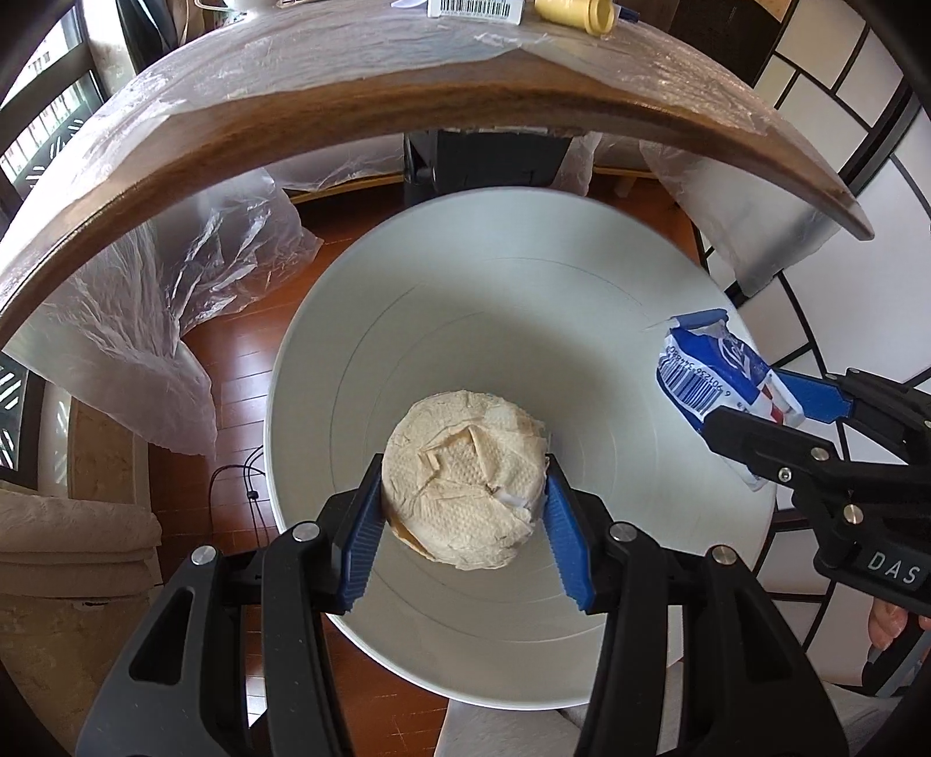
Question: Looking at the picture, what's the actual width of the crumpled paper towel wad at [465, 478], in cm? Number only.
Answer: 4.8

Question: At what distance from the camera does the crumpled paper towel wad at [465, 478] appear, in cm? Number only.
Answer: 9.9

